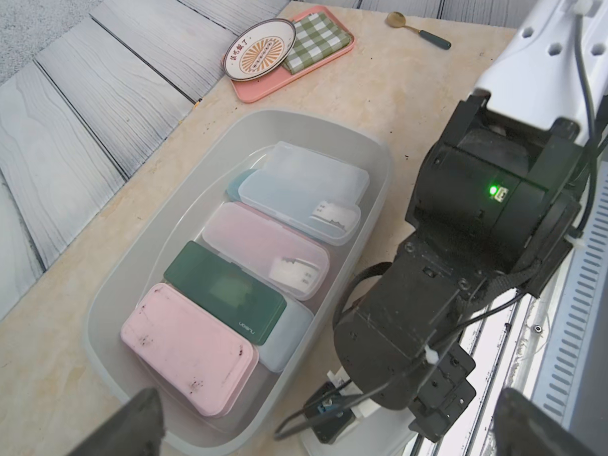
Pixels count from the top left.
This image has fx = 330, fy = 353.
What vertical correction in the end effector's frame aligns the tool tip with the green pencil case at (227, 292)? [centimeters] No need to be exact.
23 centimeters down.
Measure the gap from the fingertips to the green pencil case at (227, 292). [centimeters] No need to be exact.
40 centimeters.
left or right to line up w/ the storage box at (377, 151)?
Right.
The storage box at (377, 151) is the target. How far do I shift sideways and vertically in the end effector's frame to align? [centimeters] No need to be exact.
10 centimeters right, then 8 centimeters down.
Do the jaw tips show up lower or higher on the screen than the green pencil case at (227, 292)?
Lower.
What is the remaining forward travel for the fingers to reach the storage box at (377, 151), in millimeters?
432 millimeters.
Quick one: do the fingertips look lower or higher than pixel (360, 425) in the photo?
Higher.
